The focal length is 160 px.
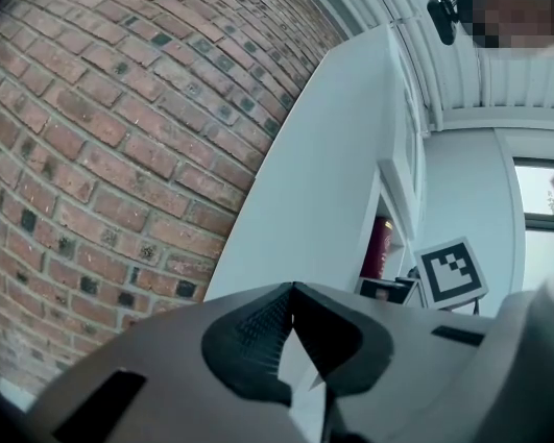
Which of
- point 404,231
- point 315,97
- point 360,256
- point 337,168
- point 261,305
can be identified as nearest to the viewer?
point 261,305

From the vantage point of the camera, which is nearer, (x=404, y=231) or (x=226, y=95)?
(x=404, y=231)

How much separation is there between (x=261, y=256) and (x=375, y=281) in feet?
0.472

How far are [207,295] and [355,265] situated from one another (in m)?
0.277

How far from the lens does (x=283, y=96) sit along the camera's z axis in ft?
1.289

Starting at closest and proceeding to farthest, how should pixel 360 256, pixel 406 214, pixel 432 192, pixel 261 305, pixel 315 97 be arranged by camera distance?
pixel 261 305 → pixel 360 256 → pixel 406 214 → pixel 315 97 → pixel 432 192

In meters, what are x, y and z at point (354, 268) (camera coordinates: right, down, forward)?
(0.064, 0.041, 0.122)

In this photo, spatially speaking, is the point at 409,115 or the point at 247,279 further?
the point at 409,115

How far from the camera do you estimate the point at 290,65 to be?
1.259ft

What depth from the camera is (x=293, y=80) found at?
403mm

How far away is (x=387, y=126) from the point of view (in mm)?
131

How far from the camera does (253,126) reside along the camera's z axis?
36.0cm

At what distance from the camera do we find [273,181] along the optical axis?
10.13 inches

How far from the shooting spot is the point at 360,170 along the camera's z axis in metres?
0.142

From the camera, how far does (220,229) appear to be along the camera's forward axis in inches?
13.94

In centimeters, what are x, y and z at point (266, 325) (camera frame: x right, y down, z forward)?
(-0.7, 5.8, 8.0)

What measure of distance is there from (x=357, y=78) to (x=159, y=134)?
39.8 cm

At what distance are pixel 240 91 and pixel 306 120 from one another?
20.7 cm

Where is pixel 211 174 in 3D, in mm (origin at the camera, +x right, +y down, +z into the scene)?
(-144, -100, 324)

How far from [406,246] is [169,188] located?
0.536 meters

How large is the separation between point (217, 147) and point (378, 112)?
31.5 centimetres

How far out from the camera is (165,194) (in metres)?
0.277

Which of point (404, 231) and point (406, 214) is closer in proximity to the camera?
point (406, 214)
